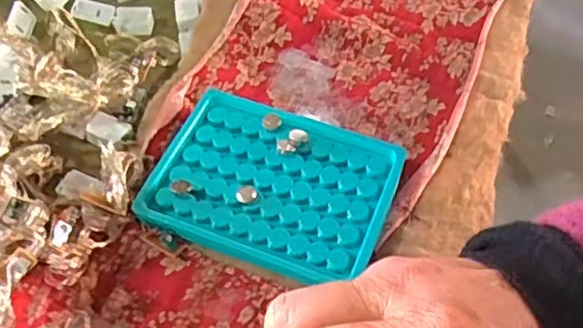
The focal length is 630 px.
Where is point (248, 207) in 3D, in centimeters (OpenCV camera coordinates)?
(-2.4, 2.4, 35.5)

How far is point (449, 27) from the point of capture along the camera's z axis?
1.473 ft

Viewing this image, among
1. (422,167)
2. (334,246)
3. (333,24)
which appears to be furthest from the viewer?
(333,24)

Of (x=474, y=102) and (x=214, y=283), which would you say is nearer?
(x=214, y=283)

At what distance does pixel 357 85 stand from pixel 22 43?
0.232 meters

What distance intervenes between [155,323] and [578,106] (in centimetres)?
119.9

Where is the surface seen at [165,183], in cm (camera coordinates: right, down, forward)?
(-7.2, 1.1, 36.7)

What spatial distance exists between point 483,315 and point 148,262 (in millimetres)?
202

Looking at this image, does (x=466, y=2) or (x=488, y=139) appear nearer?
(x=488, y=139)

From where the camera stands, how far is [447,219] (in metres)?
0.363

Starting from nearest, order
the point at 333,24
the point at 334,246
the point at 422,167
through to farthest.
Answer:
the point at 334,246
the point at 422,167
the point at 333,24

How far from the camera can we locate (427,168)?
0.378 m

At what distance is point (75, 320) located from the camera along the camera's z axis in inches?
13.17

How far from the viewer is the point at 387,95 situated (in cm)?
42.0

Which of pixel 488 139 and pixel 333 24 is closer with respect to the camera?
pixel 488 139

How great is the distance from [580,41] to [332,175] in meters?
1.228

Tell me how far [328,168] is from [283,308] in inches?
5.81

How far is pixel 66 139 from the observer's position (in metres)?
0.420

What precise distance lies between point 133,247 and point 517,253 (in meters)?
0.212

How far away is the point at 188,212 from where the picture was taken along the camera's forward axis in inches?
14.00

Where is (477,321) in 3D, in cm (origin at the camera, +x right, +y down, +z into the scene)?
(6.4, 5.4, 21.2)

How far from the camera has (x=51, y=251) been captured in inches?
12.99

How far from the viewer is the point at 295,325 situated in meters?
0.224
